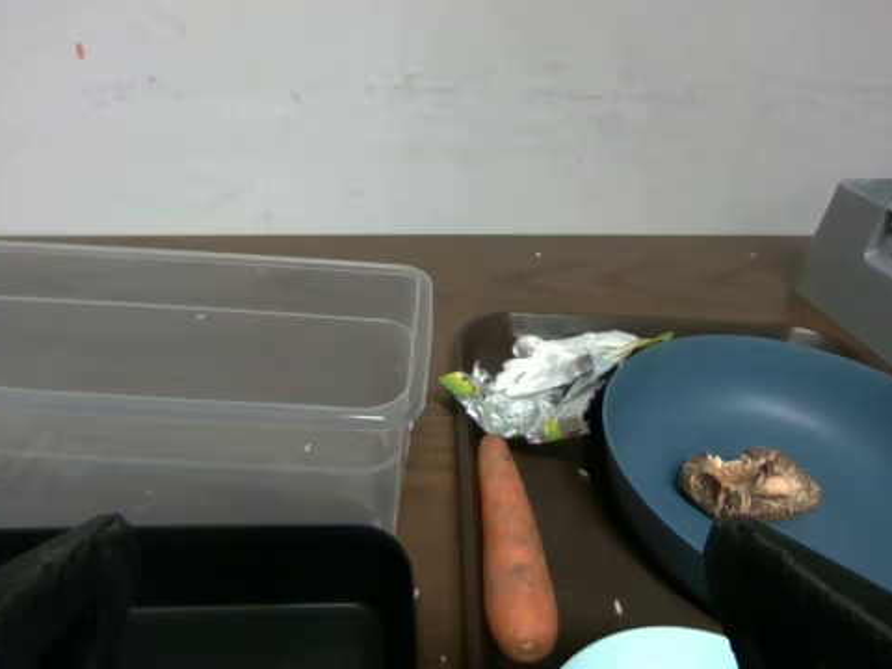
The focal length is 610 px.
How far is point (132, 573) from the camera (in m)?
0.095
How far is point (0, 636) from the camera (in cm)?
6.5
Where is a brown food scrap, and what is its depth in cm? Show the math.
Location: (755, 485)
Opposite edges: (679, 484), (816, 484)
Span in the image = 816 − 679 = 137 px
Real span ≈ 6.5 cm
Distance = focal length × real span ÷ span in the image = 610 × 6.5 ÷ 137 = 28.9 cm
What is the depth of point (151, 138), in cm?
54.3
